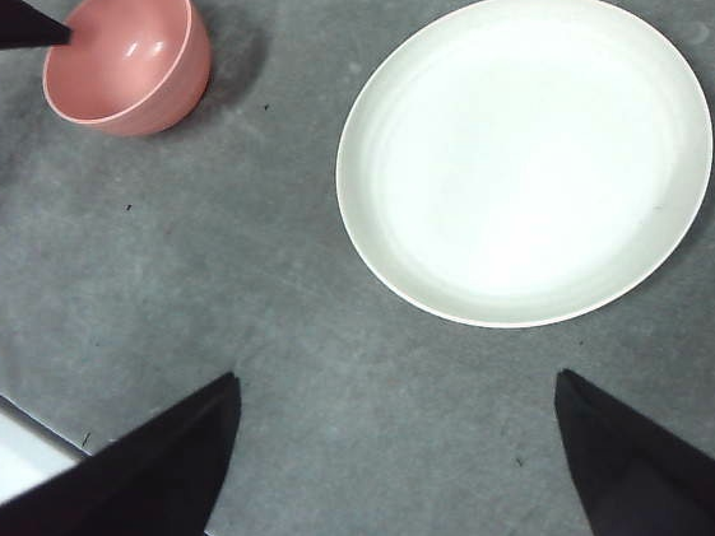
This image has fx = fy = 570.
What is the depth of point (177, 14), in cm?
41.3
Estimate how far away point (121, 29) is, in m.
0.43
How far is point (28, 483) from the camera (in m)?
0.36
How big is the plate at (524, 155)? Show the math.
Actual size: about 20.2 cm
Edges: (354, 245), (694, 75)
Size in pixels = sqrt((694 - 354)^2 + (245 - 75)^2) = 380 px
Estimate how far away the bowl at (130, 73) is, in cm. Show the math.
Actual size: about 11.7 cm
Edges: (47, 54), (209, 54)
Size in pixels = 209 - 47 = 162 px
Distance from the camera = focal length * actual size / size in pixels = 570 * 11.7 / 162 = 41.2 cm
